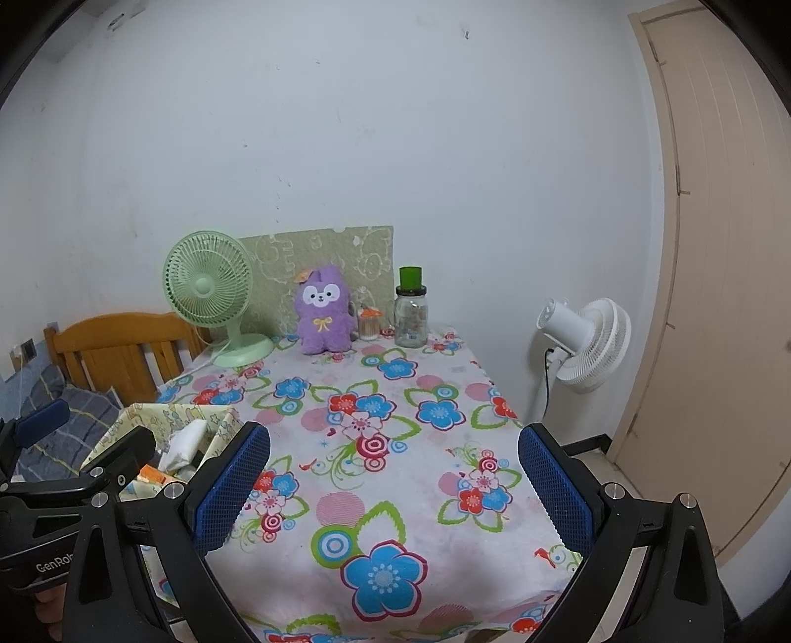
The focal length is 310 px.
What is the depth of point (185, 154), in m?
0.584
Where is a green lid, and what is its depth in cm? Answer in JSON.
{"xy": [410, 273], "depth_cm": 66.9}
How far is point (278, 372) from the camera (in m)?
0.629
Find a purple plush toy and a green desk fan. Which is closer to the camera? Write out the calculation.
Purple plush toy: pixel (325, 327), depth ~ 69.1 cm
Green desk fan: pixel (207, 275), depth ~ 52.6 cm
Compare the depths: 52.6 < 69.1
Closer: green desk fan
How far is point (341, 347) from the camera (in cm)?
70.8
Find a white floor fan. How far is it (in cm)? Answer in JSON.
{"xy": [592, 338], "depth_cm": 69.9}
